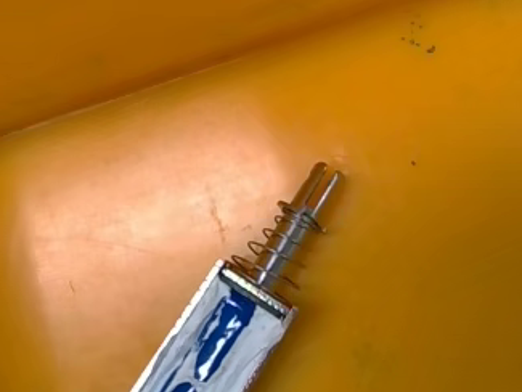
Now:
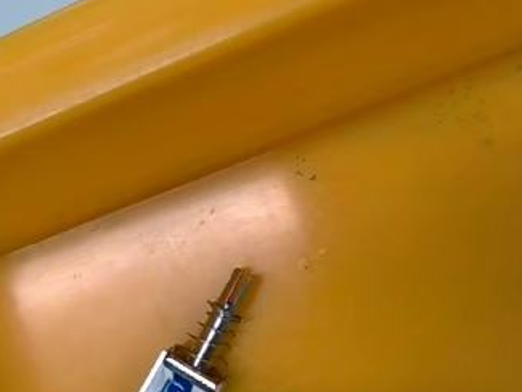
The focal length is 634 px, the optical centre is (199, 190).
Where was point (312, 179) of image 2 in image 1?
[430, 51]
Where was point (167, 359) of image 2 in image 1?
[224, 271]
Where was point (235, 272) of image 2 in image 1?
[317, 167]
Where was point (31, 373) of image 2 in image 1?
[43, 288]
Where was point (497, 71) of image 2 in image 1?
out of view
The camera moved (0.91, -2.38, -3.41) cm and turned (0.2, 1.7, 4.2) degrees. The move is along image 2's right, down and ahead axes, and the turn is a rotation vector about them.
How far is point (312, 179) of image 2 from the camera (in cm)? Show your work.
In image 1: (430, 51)
Lens distortion: small
With the camera's turn undone = (430, 51) rotated by (-0.2, -1.7, -4.2) degrees = (398, 39)
Disparity in y = 39 - 179 = -140 px
Pixels from centre = 39 - 190 = -151 px
Depth = (focal length × move down - pixels from centre × move ahead) / disparity = (634 × (-2.38) - (-151) × (-3.41)) / (-140) = (-1508.92 - 514.91) / (-140) = -2023.83 / (-140) = 14.5 cm
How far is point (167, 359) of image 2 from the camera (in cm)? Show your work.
In image 1: (224, 271)
Lens distortion: small
With the camera's turn undone = (224, 271) rotated by (-0.2, -1.7, -4.2) degrees = (211, 272)
Disparity in y = 272 - 359 = -87 px
Pixels from centre = 272 - 190 = 82 px
Depth = (focal length × move down - pixels from centre × move ahead) / disparity = (634 × (-2.38) - 82 × (-3.41)) / (-87) = (-1508.92 - (-279.62)) / (-87) = -1229.3 / (-87) = 14.1 cm
